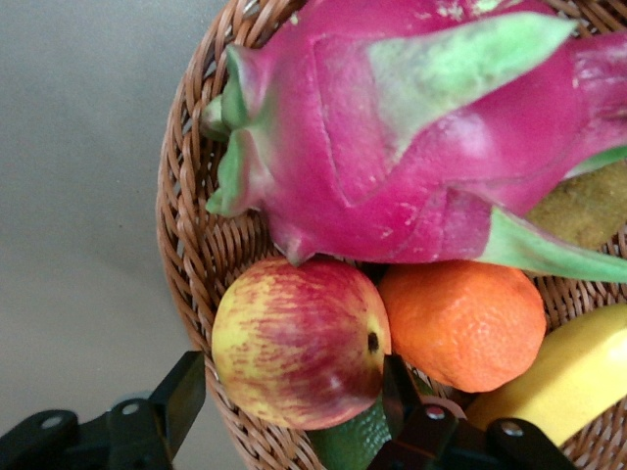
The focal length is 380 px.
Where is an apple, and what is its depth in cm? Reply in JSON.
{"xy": [299, 343], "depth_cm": 13.0}
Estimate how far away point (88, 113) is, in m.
0.199
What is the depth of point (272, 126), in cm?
10.9
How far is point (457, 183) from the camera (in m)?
0.102
